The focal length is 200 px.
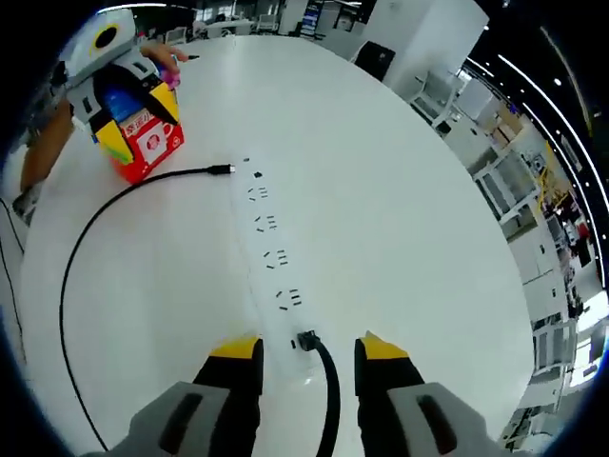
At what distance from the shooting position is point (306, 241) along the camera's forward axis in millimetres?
212

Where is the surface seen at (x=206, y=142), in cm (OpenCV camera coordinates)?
(-14.9, -14.4, 24.8)

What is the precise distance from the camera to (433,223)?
0.902 ft

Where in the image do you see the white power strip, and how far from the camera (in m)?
(271, 276), 0.188 m

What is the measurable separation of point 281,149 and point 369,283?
215 millimetres

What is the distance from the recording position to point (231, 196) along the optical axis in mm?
217

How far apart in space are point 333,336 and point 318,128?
0.316 meters

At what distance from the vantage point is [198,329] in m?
0.150

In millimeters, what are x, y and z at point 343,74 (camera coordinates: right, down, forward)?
(129, -582, 526)

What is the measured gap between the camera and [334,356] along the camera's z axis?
0.541 ft

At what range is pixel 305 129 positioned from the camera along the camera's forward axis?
30.1 centimetres

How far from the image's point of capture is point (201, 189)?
0.212 m

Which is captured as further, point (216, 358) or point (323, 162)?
point (323, 162)

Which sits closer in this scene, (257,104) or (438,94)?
(257,104)

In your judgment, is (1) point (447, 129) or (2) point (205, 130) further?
(1) point (447, 129)

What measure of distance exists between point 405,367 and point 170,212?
9.85 inches

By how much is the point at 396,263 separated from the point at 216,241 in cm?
20.5

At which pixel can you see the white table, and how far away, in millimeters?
(400, 209), 267 millimeters

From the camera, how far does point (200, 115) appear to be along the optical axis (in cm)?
27.6
